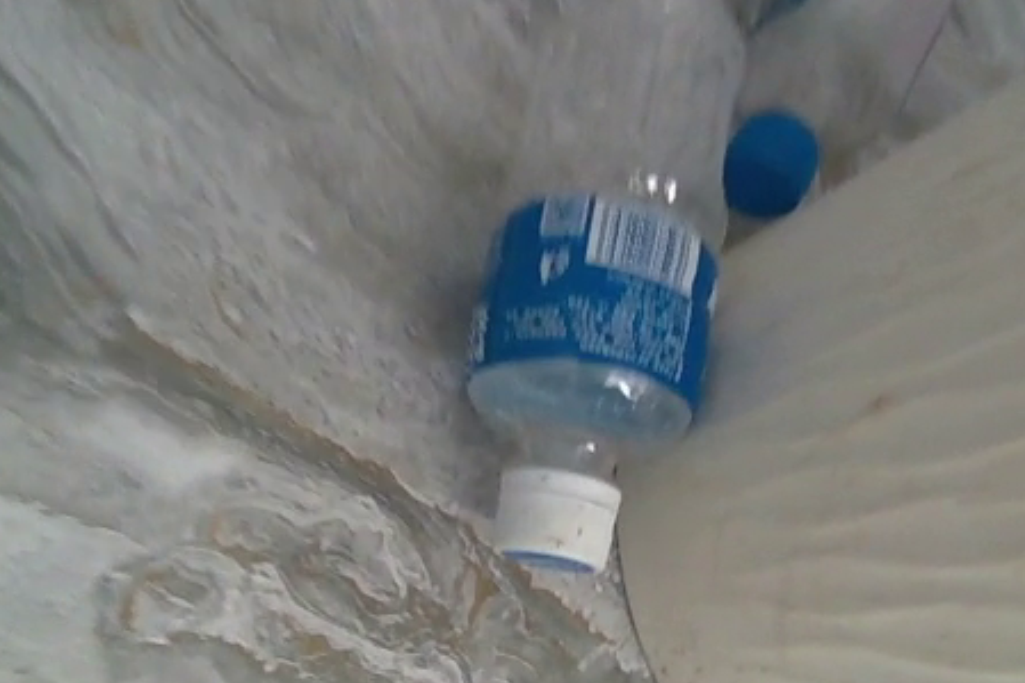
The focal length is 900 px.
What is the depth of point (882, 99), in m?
0.31
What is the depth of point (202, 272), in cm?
22.7
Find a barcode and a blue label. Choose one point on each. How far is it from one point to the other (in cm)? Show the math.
Barcode: at (638, 240), depth ≈ 22.0 cm
Blue label: at (601, 279), depth ≈ 21.6 cm
Offset in the image plane ≈ 1.4 cm
Depth offset = 22.0 − 21.6 = 0.4 cm
Straight-line distance = √(offset in the image plane² + depth offset²) = √(1.4² + 0.4²) = 1.5 cm
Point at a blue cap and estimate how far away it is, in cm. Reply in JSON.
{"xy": [775, 154], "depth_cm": 29.0}
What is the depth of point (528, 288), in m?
0.22
